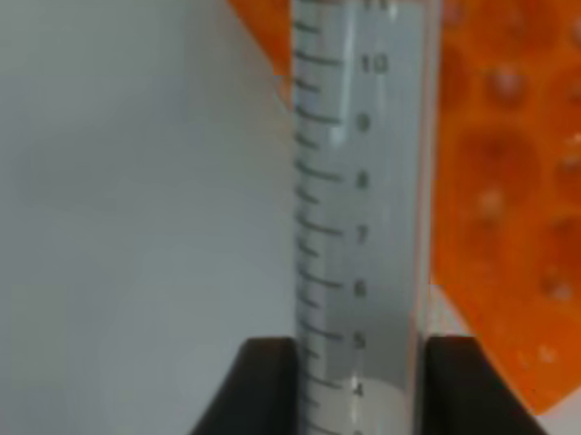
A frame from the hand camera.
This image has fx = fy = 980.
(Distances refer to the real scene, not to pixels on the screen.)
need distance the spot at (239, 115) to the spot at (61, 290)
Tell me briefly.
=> Around 9.1 cm.
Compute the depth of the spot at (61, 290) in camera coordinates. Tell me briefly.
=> I'd estimate 36.0 cm.
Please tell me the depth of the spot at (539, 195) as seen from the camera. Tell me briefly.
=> I'd say 29.8 cm.
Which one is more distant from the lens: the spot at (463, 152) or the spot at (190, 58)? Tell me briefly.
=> The spot at (190, 58) is the farther one.
